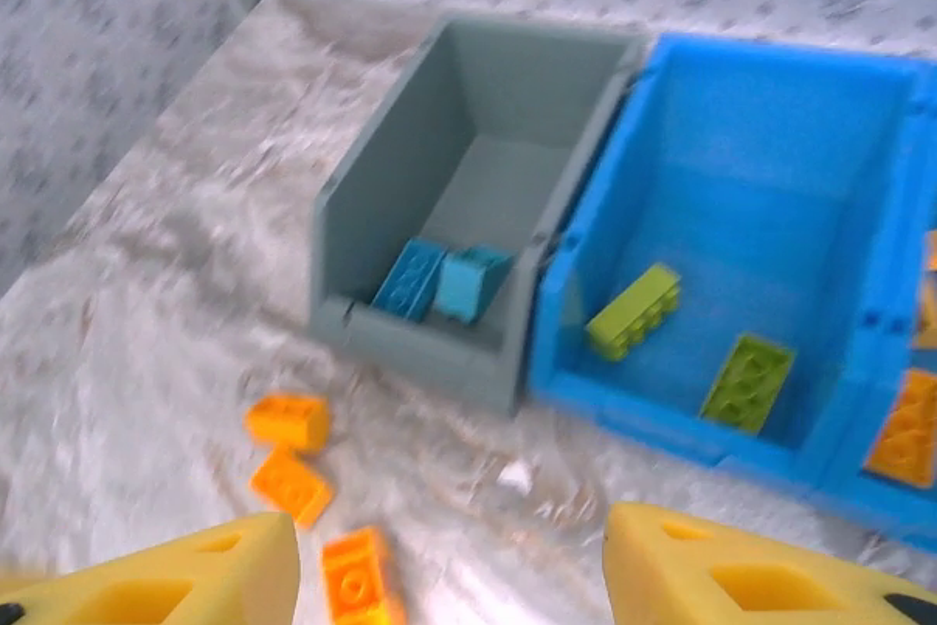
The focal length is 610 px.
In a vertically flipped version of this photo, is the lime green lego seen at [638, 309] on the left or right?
Right.
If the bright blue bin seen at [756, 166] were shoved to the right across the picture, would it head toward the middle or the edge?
The edge.
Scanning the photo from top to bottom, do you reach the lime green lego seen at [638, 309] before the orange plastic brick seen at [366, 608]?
Yes.
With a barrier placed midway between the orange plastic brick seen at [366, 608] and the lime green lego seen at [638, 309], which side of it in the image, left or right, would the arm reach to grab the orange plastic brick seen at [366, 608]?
Left.
